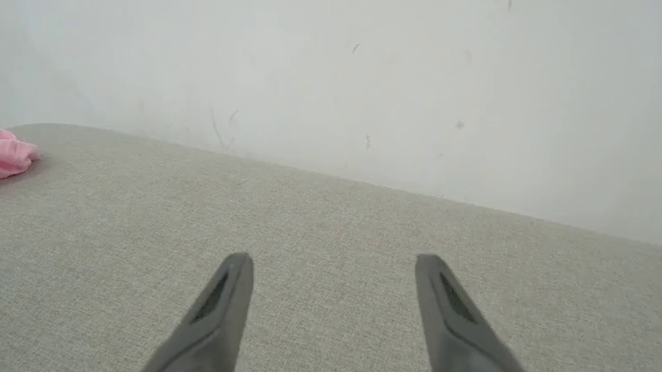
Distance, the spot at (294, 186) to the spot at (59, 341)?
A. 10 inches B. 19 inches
A
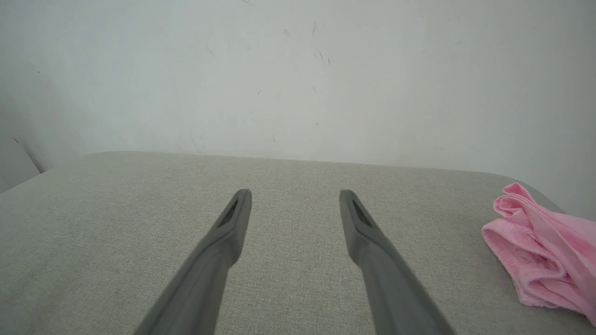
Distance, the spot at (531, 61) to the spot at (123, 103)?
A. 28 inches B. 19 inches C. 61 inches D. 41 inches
D
